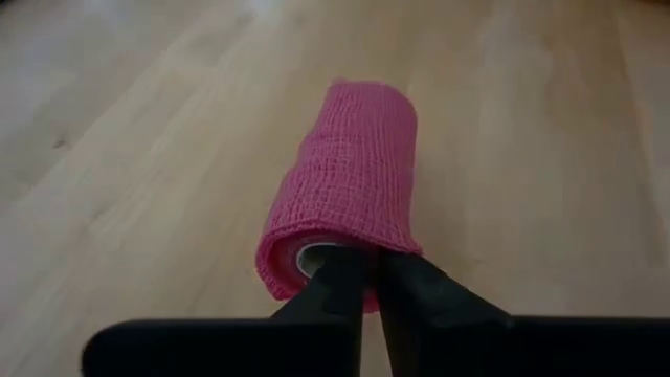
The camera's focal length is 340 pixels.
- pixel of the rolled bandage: (348, 189)
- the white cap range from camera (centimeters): Can't see any white cap
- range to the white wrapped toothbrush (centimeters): No white wrapped toothbrush visible
